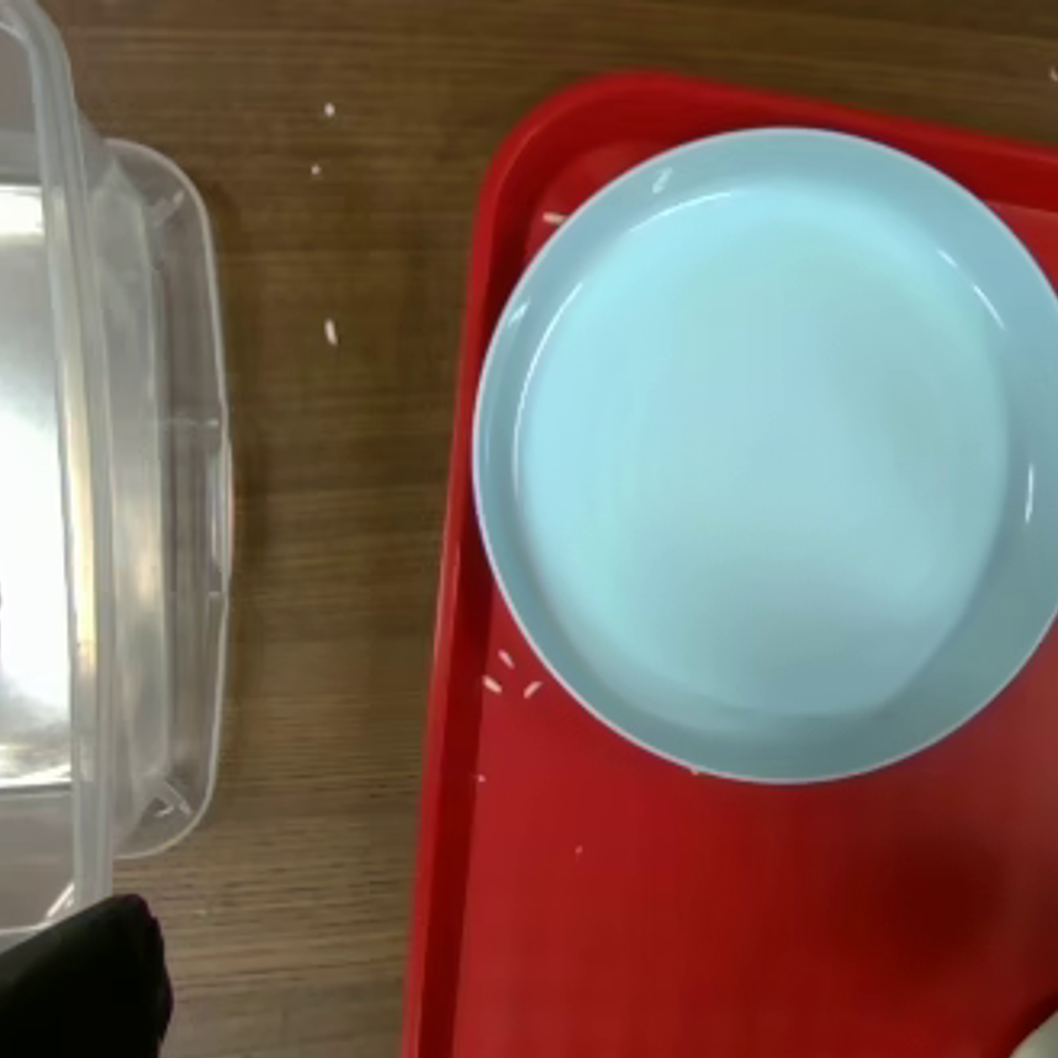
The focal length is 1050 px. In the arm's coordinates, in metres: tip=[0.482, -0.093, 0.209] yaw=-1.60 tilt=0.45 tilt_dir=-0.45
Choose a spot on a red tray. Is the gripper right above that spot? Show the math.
Red tray: at (509, 670)
Where the gripper would land: (532, 663)
Gap right in the picture: about -0.007 m
Gap up in the picture: about -0.002 m
Picture right, in the arm's axes = (cos(yaw), sin(yaw)) = (cos(-1.60), sin(-1.60)) = (-0.029, -1.000)
Picture up, in the arm's axes = (-sin(yaw), cos(yaw)) = (1.000, -0.029)
Move = gap right * picture right + gap up * picture up = -0.007 * (-0.029, -1.000) + (-0.002) * (1.000, -0.029) = (-0.002, 0.007) m
New position = tip + move = (0.482, -0.093) + (-0.002, 0.007) = (0.480, -0.086) m
Length of the move = sqrt((-0.002)^2 + 0.007^2) = 0.007 m
Lined up (within 0.02 m)? 0.007 < 0.02, so yes
